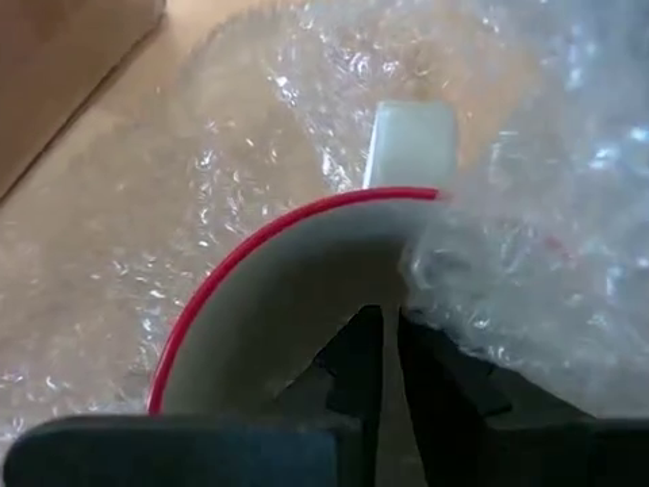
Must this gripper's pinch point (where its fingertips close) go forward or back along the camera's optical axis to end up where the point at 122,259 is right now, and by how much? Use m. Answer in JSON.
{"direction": "forward", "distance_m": 0.088}

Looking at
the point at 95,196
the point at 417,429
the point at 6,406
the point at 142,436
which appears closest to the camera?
the point at 142,436

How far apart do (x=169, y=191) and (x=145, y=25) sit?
4.19 inches

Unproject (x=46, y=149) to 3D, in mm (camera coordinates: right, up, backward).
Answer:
(-133, 45, -217)

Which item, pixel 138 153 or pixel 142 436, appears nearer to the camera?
pixel 142 436

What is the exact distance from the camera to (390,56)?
0.877ft

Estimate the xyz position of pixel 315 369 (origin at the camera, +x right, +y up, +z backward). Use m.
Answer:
(-0.001, -0.020, -0.070)

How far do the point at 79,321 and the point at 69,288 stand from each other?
0.051ft

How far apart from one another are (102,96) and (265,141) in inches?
3.47

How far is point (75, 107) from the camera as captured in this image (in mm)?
227

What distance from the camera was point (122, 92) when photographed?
239 millimetres

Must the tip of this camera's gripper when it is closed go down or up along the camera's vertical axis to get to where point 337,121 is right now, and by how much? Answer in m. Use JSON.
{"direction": "up", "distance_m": 0.089}

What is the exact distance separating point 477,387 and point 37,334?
0.18 metres

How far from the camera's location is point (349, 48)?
275mm

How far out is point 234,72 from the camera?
0.838 feet

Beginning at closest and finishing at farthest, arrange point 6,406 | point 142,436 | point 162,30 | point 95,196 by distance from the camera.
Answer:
1. point 142,436
2. point 6,406
3. point 95,196
4. point 162,30

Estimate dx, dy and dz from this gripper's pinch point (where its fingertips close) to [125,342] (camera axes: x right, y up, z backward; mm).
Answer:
(-97, -20, -71)

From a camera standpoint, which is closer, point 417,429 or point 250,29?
point 417,429

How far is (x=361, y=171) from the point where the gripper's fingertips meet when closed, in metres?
0.14

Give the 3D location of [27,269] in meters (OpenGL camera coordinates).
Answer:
(-0.124, -0.011, -0.189)

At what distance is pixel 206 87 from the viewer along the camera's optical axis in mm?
248

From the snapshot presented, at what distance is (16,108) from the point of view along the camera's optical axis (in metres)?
0.19

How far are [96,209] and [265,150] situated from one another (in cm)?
8.5

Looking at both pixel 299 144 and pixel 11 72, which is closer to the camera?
pixel 11 72

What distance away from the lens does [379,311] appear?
0.10m

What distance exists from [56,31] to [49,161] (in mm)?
58

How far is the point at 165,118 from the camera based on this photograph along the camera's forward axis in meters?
0.23
